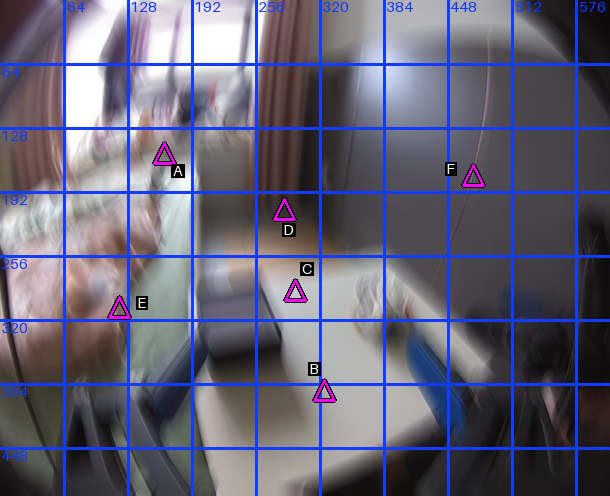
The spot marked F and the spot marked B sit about 28.7 inches from each other.
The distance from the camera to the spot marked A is 52.2 inches.
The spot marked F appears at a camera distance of 22.2 inches.
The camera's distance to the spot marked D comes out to 74.5 inches.
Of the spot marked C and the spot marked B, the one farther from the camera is the spot marked C.
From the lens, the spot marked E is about 11.6 inches away.
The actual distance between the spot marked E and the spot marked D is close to 66.4 inches.
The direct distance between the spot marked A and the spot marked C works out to 62.8 inches.
